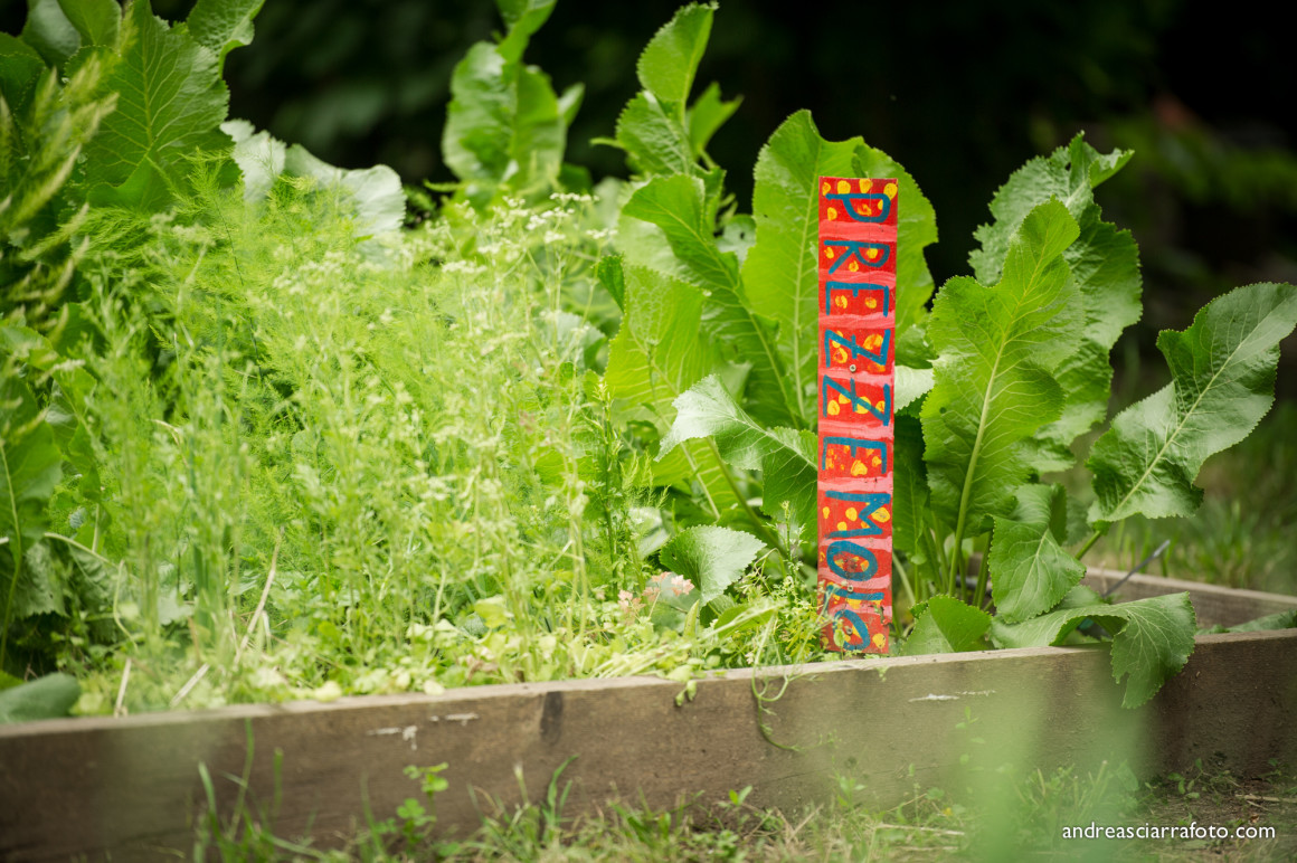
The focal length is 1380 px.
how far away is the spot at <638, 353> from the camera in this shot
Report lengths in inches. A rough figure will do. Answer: 49 inches
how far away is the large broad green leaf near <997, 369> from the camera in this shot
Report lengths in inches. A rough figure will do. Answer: 48 inches
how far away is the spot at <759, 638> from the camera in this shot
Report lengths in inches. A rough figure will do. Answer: 45 inches
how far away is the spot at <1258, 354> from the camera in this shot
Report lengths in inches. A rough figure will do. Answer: 48 inches
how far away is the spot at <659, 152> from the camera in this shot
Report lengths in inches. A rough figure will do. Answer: 56 inches
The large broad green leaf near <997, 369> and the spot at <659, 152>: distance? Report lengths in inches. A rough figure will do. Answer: 17 inches
